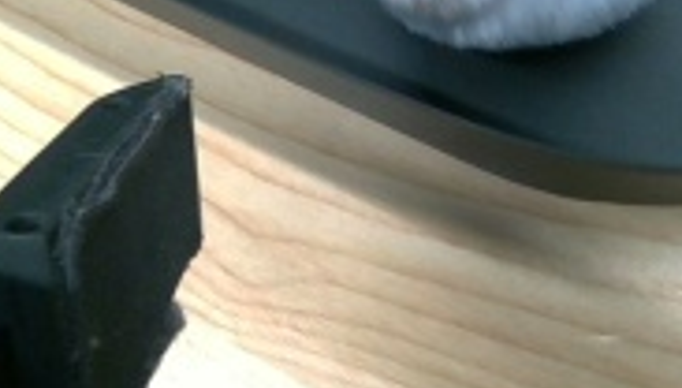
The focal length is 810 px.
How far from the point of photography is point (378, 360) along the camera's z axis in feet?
0.482

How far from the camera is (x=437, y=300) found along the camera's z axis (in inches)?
5.77

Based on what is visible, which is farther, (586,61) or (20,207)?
(586,61)

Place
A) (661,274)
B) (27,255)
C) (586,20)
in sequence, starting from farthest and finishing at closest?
(661,274)
(586,20)
(27,255)

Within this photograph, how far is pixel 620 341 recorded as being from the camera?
14.0 cm

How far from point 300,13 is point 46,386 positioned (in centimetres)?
10.3

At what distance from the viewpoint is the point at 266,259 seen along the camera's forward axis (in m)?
0.154

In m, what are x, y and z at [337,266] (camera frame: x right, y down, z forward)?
(0.000, 0.013, 0.151)

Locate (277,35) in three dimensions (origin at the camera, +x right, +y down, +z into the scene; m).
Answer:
(-0.012, -0.032, 0.160)

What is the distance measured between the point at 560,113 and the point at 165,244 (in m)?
0.084

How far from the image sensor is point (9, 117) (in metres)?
0.169

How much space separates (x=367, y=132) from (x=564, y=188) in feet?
0.126

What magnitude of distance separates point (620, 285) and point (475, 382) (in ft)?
0.100

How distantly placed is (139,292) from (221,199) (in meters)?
0.074

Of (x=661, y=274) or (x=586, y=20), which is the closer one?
(x=586, y=20)

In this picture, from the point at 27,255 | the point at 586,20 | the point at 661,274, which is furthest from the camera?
the point at 661,274

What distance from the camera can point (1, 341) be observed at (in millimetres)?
71

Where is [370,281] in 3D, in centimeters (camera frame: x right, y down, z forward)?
(0.6, 1.6, 15.0)

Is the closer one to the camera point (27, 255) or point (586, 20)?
point (27, 255)

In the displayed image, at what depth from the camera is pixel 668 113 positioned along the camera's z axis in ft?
0.469

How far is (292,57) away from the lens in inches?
5.69

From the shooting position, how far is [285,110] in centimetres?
15.8

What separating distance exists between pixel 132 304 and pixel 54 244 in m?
0.015
